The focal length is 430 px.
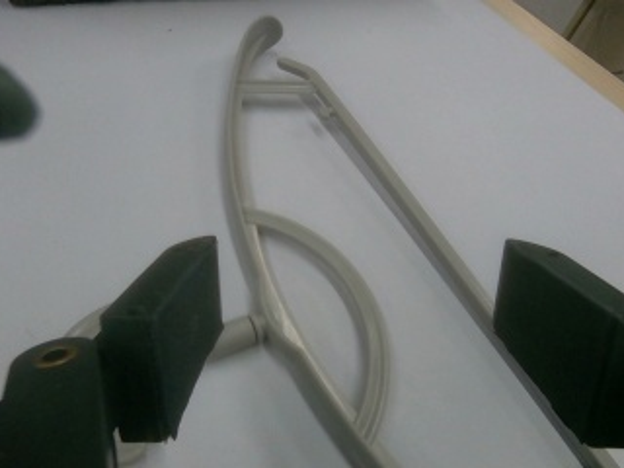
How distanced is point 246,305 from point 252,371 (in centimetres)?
3.1

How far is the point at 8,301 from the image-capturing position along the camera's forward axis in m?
0.18

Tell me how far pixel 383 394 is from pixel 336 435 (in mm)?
26

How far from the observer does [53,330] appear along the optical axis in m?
0.17

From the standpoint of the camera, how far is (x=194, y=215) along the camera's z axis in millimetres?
220

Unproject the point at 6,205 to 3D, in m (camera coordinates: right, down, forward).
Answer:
(-0.148, -0.014, 0.207)

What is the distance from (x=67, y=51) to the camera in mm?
286

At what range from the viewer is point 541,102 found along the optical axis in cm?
34.1

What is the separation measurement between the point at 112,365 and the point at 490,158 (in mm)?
276

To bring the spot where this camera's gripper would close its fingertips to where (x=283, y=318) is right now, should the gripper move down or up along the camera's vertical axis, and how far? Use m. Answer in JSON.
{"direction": "down", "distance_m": 0.031}

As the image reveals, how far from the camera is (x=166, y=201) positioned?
22.3 centimetres

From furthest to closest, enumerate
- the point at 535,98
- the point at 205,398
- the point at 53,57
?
the point at 535,98, the point at 53,57, the point at 205,398

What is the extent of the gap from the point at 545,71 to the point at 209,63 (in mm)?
291

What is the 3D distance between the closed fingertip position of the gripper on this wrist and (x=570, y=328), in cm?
5.2

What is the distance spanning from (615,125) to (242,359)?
0.35 m

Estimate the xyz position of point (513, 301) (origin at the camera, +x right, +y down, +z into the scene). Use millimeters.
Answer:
(45, 15, 93)

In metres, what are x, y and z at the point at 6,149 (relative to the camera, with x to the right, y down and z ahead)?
(-0.163, -0.045, 0.228)

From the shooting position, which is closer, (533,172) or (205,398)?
(205,398)

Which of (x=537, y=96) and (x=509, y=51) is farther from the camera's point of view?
(x=509, y=51)

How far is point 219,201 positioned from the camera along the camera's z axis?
0.23 metres

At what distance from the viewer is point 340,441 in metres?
0.16

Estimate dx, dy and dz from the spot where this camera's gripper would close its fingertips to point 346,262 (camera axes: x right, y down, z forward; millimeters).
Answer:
(7, 8, 101)

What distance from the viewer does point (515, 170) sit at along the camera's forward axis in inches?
11.13

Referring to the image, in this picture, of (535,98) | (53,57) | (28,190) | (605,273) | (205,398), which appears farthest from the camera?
(535,98)

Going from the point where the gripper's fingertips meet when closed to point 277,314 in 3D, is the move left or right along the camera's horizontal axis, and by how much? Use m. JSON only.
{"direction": "left", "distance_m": 0.026}

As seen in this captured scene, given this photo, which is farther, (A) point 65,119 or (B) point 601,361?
(A) point 65,119

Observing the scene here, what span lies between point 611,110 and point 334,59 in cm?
23.8
